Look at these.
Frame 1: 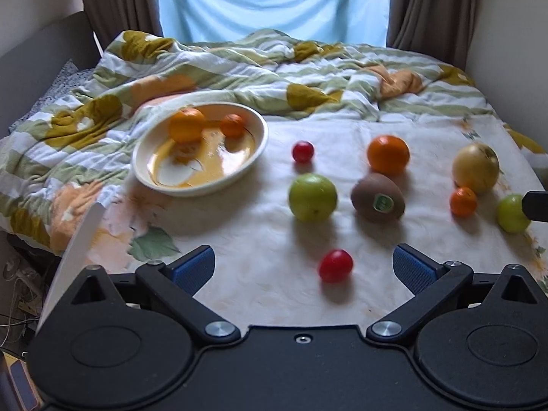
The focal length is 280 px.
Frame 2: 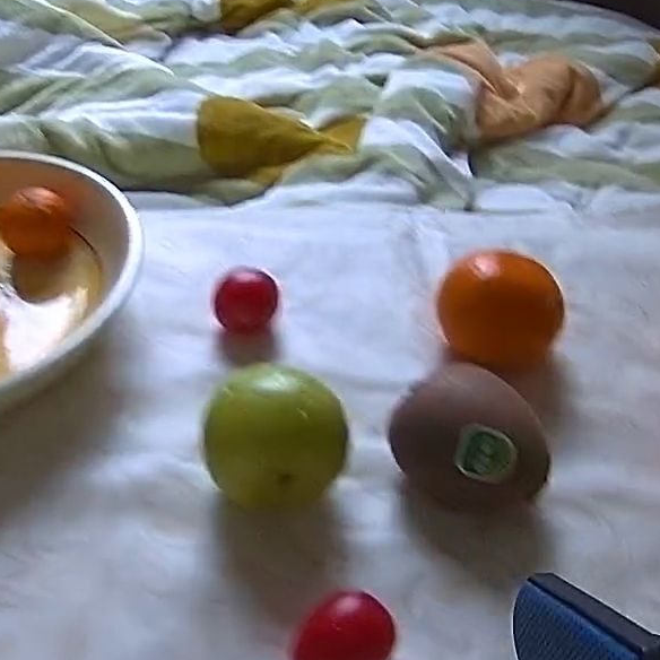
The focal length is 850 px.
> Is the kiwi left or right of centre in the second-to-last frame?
Right
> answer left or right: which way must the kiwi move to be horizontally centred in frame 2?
Left
